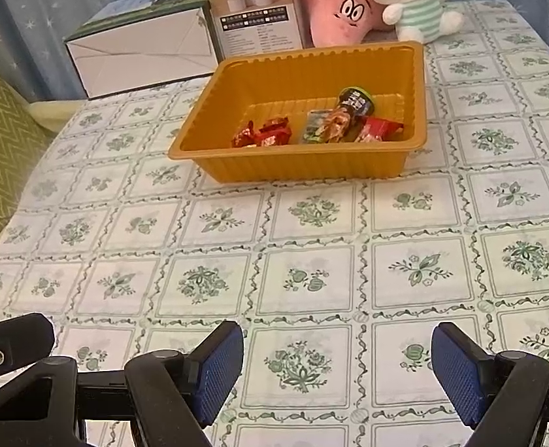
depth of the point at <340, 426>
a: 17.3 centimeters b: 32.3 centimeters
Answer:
b
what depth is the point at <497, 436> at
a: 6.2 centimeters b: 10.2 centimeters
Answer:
a
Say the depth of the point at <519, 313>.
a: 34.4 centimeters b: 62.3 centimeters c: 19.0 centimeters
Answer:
a
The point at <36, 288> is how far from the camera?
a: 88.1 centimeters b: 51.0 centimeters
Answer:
b
